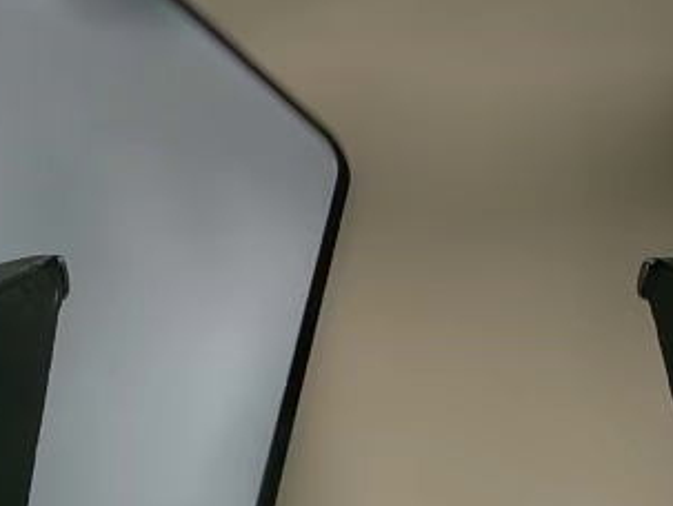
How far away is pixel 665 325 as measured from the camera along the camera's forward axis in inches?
4.11

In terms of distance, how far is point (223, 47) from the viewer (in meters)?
0.247

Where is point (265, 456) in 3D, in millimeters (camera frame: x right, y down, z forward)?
(-17, 48, 209)

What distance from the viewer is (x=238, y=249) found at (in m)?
0.225

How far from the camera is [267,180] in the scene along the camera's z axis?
0.244m

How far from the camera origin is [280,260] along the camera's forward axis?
9.33 inches

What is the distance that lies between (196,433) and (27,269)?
107mm

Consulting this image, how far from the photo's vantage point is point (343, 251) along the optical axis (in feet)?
0.816

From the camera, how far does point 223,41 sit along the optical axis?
0.812 ft

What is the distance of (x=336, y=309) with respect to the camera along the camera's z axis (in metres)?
0.235

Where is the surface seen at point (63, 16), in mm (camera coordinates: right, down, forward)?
(-66, -57, 204)

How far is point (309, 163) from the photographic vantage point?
0.262 m

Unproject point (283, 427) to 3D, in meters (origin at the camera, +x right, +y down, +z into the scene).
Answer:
(-0.013, 0.043, 0.218)

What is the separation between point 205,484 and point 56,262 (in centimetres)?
10.0
